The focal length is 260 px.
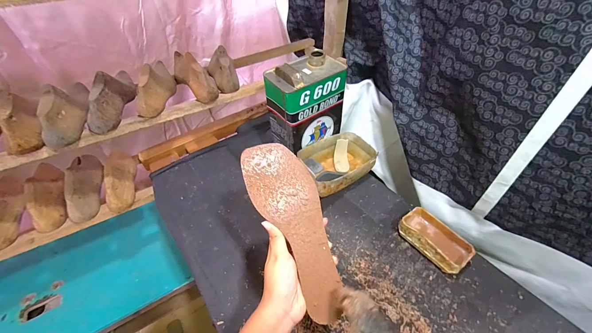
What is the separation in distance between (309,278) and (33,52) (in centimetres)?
100.4

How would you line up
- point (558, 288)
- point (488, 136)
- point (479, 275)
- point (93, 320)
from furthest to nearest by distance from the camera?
point (93, 320), point (558, 288), point (488, 136), point (479, 275)

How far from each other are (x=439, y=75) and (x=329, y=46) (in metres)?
0.354

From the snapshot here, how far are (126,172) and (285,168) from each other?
535mm

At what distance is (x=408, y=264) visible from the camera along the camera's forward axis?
51.1cm

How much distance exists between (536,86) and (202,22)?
1.074 m

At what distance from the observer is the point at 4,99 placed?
0.468 meters

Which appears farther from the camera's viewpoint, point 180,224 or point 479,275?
point 180,224

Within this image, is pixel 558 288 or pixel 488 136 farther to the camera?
pixel 558 288

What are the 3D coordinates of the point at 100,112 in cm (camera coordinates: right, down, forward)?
(-37.0, -10.2, 49.0)

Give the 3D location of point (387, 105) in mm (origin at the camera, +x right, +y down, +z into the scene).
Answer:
(285, -191, 811)

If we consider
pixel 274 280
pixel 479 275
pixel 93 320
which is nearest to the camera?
pixel 274 280

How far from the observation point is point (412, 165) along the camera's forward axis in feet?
2.321

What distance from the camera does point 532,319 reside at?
0.430 m

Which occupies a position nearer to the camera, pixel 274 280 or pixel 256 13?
pixel 274 280

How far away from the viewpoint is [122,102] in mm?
565

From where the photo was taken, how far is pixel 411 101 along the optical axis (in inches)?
26.95

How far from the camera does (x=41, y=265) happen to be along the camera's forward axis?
77.0 cm

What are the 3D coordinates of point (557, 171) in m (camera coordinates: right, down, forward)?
(0.481, 0.009, 0.476)

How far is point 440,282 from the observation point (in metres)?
0.481

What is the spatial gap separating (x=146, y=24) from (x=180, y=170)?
1.899 ft

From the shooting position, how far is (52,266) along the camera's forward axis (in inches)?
30.36

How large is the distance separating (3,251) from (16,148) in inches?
11.01
